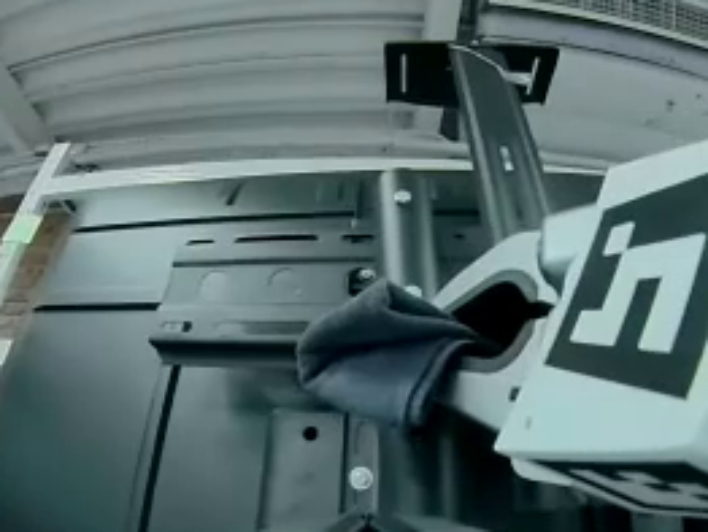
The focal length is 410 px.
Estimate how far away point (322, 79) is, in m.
1.633
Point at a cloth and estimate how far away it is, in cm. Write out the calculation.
Pixel: (376, 355)
Endpoints: (340, 410), (421, 298)
Size in the image = sqrt((421 - 340)**2 + (410 - 298)**2) = 138 px
Physical size ~ 6.5 cm
Depth = focal length * physical size / size in the image = 410 * 6.5 / 138 = 19.3 cm
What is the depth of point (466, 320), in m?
0.210
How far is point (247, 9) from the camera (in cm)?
134.6
